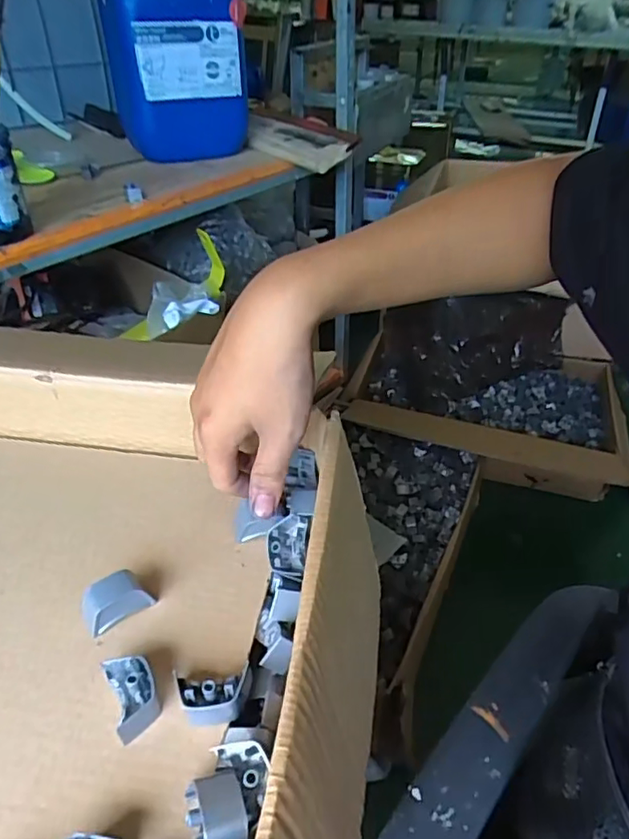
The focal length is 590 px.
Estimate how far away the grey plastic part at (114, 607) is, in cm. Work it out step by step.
Endpoints: (83, 618), (141, 585)
Actual span ≈ 3.9 cm
Span in pixels = √((141 − 83)² + (618 − 585)²) = 67 px
Depth = focal length × actual span / span in pixels = 590 × 3.9 / 67 = 34.3 cm
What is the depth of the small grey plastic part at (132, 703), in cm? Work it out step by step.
Endpoints: (115, 657), (135, 739)
Actual span ≈ 4.4 cm
Span in pixels = √((135 − 115)² + (739 − 657)²) = 84 px
Depth = focal length × actual span / span in pixels = 590 × 4.4 / 84 = 30.9 cm
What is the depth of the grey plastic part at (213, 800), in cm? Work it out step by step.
Endpoints: (223, 770), (223, 838)
Actual span ≈ 3.0 cm
Span in pixels = 838 − 770 = 68 px
Depth = focal length × actual span / span in pixels = 590 × 3.0 / 68 = 26.0 cm
